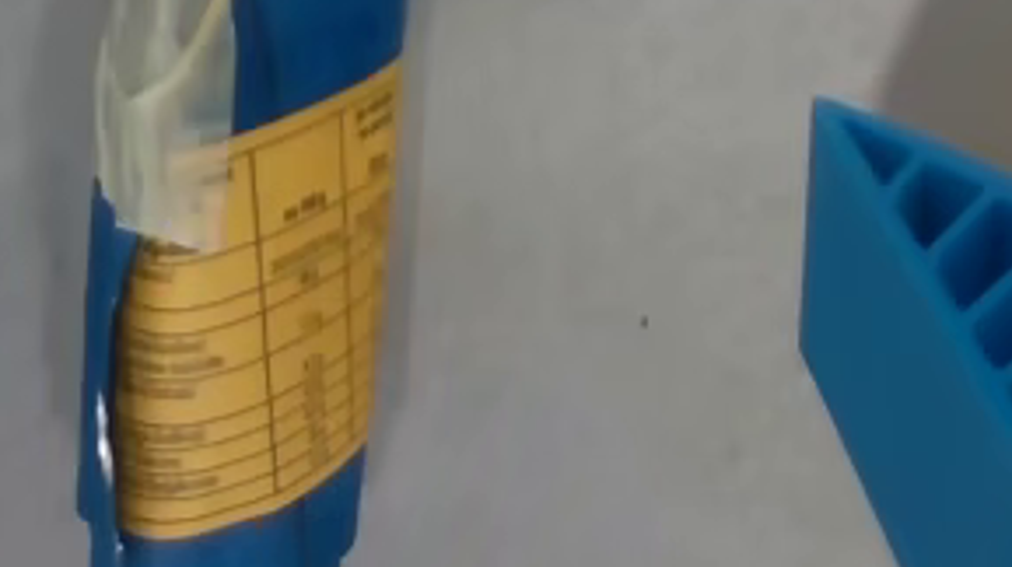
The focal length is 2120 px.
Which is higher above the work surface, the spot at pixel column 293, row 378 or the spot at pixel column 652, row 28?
spot at pixel column 293, row 378
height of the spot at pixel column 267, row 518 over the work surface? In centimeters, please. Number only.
3.0
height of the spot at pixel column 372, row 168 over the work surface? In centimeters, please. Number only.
1.5
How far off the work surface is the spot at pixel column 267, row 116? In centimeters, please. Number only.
3.0
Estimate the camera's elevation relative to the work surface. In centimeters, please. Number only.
24.1
